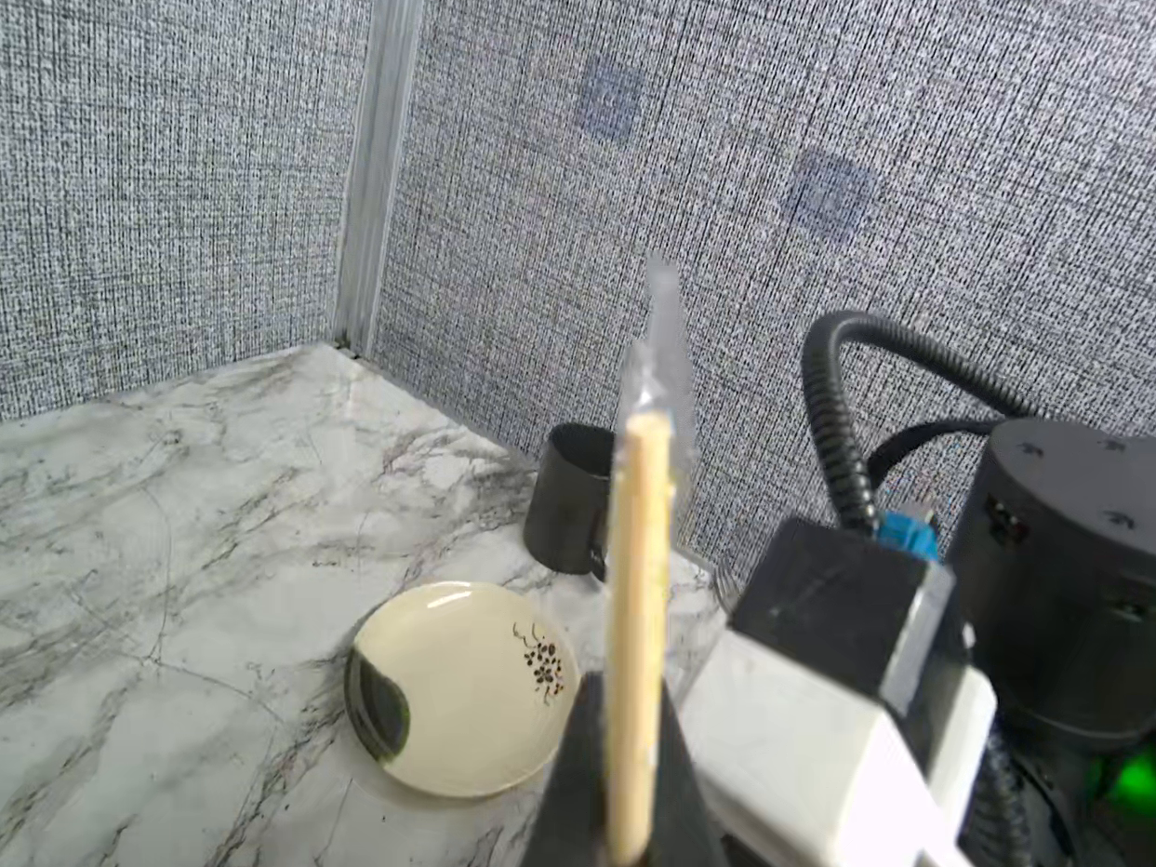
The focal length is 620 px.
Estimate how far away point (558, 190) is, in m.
0.657
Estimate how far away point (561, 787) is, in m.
0.066
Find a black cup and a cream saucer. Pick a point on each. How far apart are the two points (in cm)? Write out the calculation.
Black cup: at (570, 498), depth: about 49.9 cm
Cream saucer: at (468, 681), depth: about 40.6 cm
Offset across the image: about 11.0 cm
Depth offset = 49.9 - 40.6 = 9.3 cm
Total distance = sqrt(offset across the image^2 + depth offset^2) = sqrt(11.0^2 + 9.3^2) = 14.4 cm
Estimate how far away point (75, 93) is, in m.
0.483
